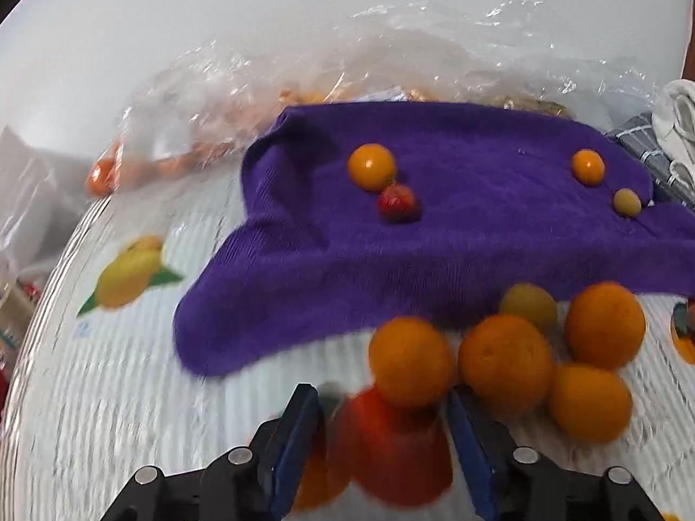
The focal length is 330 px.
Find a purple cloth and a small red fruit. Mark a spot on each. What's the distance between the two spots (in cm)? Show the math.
Purple cloth: pixel (313, 266), depth ≈ 12.5 cm
Small red fruit: pixel (396, 202), depth ≈ 18.1 cm
Difference in the image plane ≈ 5.5 cm
Depth difference = 18.1 - 12.5 = 5.6 cm
Straight-line distance = sqrt(difference in the image plane^2 + depth difference^2) = sqrt(5.5^2 + 5.6^2) = 7.8 cm
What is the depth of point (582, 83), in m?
0.249
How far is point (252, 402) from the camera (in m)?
0.126
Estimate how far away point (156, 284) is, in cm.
16.5
